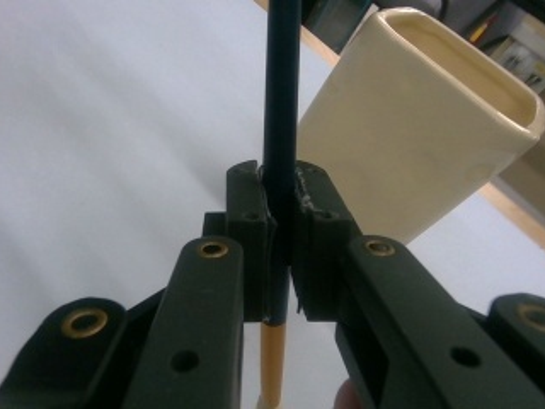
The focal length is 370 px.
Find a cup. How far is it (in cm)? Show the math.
Position in the image: (413, 128)
Edge pixels: (347, 46), (474, 191)
Apparent span = √((474 - 347)² + (191 - 46)²) = 193 px
Real span ≈ 8.2 cm
Distance = focal length × real span / apparent span = 370 × 8.2 / 193 = 15.7 cm
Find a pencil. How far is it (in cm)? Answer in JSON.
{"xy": [281, 103], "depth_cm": 9.5}
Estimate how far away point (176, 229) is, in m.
0.18
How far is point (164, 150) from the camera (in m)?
0.22
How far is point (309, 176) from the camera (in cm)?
10.4
